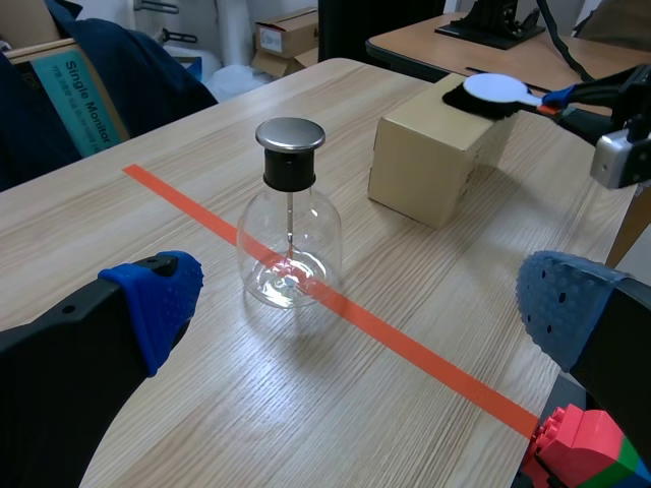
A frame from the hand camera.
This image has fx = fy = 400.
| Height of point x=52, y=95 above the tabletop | 56 millimetres |
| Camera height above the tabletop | 294 millimetres |
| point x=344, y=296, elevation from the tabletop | 0 millimetres |
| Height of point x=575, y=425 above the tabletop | 32 millimetres |
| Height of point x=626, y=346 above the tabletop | 228 millimetres |
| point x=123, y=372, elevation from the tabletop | 215 millimetres |
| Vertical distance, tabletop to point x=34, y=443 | 227 millimetres |
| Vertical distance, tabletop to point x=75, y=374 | 227 millimetres |
